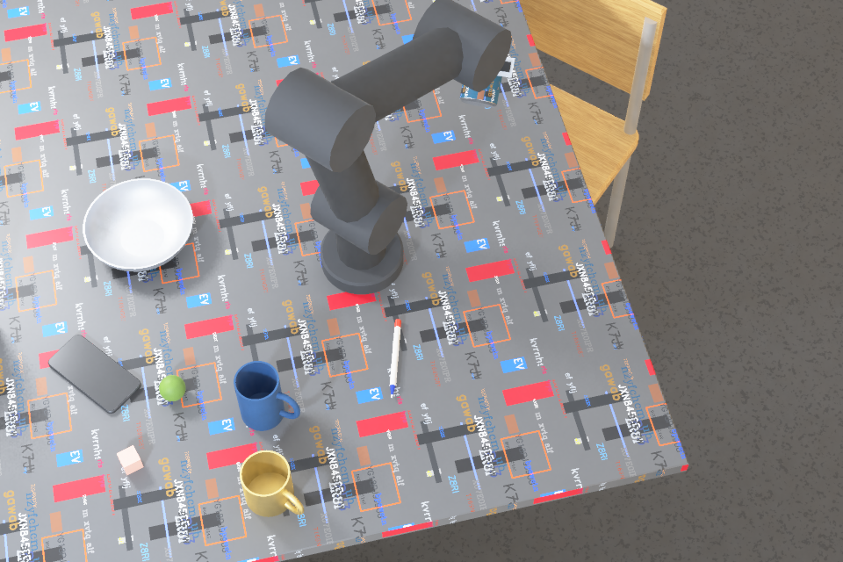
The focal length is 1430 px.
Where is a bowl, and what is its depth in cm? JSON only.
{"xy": [138, 225], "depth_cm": 249.9}
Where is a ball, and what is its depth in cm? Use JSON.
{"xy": [172, 388], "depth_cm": 228.7}
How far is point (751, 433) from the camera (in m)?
3.299
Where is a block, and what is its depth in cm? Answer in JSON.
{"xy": [130, 460], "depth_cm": 223.3}
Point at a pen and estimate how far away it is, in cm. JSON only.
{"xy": [395, 356], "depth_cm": 235.2}
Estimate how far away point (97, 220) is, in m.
2.479
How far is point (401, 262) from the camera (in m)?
2.432
